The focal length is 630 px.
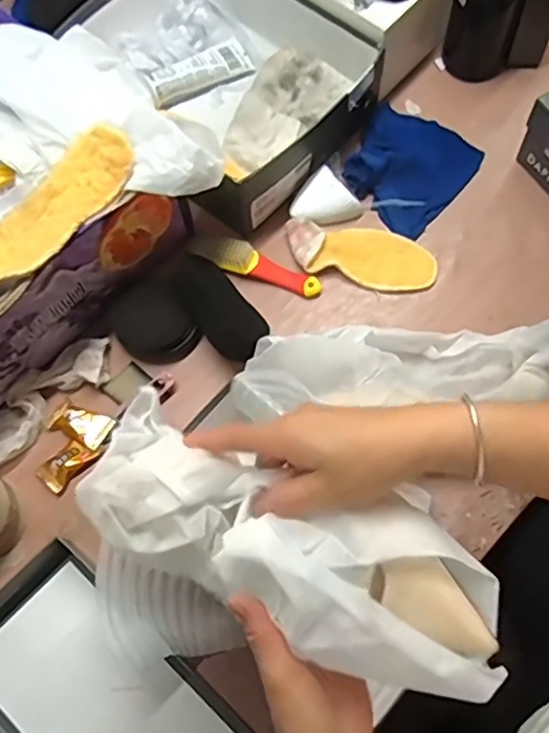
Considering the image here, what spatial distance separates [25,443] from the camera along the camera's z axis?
67.6 centimetres

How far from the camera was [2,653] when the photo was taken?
0.61m

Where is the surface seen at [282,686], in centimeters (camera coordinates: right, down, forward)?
(0.5, 19.0, 35.6)

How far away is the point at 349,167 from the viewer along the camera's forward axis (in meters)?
0.77

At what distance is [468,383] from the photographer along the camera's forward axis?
25.70 inches

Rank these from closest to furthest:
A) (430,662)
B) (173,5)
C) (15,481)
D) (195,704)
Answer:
(430,662), (195,704), (15,481), (173,5)

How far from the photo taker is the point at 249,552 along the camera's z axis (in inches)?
13.70

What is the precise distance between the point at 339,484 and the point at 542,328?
1.153ft

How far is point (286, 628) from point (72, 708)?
34.5 cm

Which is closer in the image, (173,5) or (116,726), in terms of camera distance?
(116,726)

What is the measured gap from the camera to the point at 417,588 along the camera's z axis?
0.36 metres

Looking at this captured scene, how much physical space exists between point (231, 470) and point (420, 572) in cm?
13.5

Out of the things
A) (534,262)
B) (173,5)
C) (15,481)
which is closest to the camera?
(15,481)

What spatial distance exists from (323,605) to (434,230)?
0.55 metres

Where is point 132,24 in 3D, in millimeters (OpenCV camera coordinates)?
(-171, -420, 846)

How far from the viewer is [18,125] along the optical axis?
64.4 centimetres

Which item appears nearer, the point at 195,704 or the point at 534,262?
the point at 195,704

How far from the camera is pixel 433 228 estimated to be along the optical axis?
765mm

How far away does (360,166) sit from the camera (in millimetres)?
762

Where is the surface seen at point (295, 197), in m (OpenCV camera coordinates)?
(0.030, -0.198, 0.774)

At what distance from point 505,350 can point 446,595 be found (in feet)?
1.17

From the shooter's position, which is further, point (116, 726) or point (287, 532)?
point (116, 726)

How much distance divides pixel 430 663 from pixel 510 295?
0.50m
